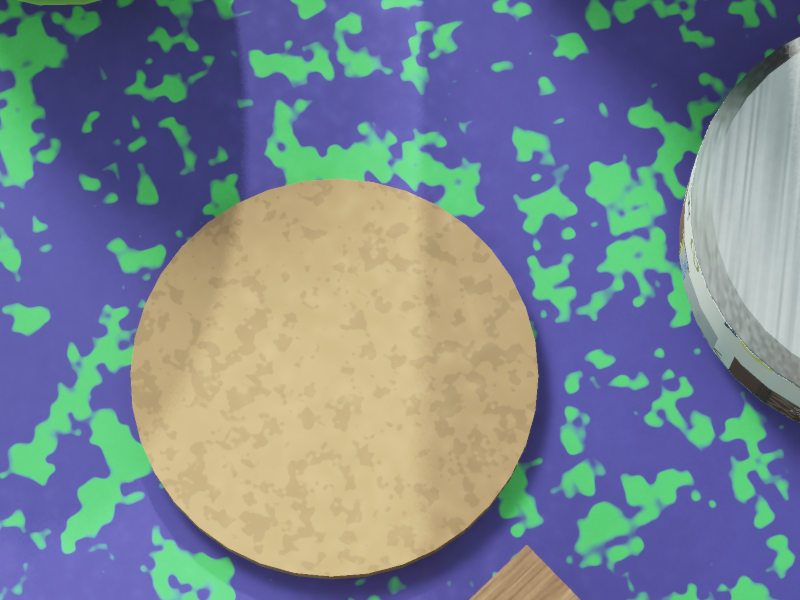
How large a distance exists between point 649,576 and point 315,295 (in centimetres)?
9.2

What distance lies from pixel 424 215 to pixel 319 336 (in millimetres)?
35

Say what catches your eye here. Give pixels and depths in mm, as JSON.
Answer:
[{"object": "coaster", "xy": [334, 378], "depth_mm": 609}]

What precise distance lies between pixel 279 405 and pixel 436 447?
34 mm

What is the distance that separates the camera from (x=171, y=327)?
2.009ft

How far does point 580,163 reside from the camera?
62.5cm

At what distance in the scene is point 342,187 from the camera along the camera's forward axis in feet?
2.03

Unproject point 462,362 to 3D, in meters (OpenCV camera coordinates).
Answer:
(0.013, 0.013, 0.610)

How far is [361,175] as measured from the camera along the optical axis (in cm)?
62.5

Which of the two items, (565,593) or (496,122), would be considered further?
(496,122)

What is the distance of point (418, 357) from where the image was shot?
2.003 ft

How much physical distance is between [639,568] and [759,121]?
97 millimetres

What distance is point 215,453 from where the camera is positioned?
1.986ft

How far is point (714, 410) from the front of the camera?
61.1cm

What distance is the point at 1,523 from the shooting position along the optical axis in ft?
1.99

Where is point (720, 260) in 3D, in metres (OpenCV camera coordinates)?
(0.065, -0.008, 0.584)

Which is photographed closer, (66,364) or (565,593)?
(565,593)
